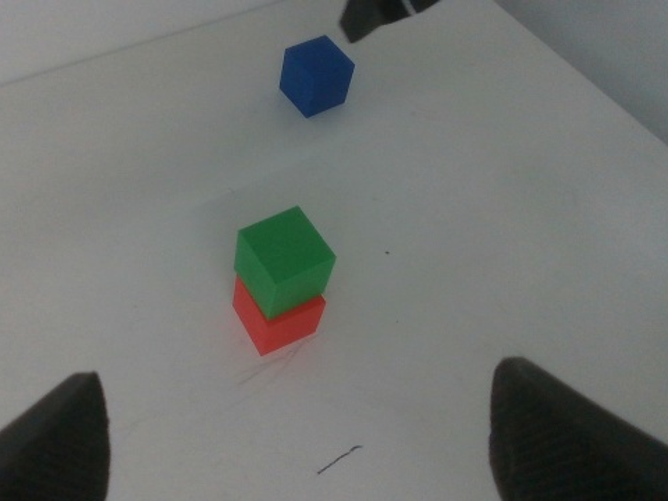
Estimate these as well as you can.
| the green cube near (285, 258) width (real) | 6.8cm. |
| width of the blue cube near (316, 71) in scene | 7.0cm. |
| direct distance the blue cube near (316, 71)–the green cube near (285, 258) | 25.7cm. |
| camera-to-blue cube near (316, 71) distance | 61.7cm. |
| lens-to-green cube near (285, 258) distance | 43.7cm. |
